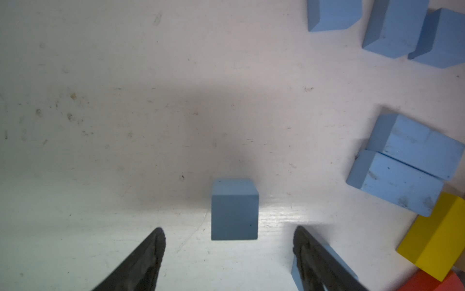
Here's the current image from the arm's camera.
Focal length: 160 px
the yellow block at 422,246 forward distance from tips along the approach axis = 0.02 meters.
the blue building block at 235,193 forward distance from tips along the approach axis = 0.02 meters.
the yellow block at 422,246 alignment move from the gripper axis = 0.15 meters to the right; 0.04 meters down.
EE vertical move in image to aim at the blue building block at 235,193 = Up.
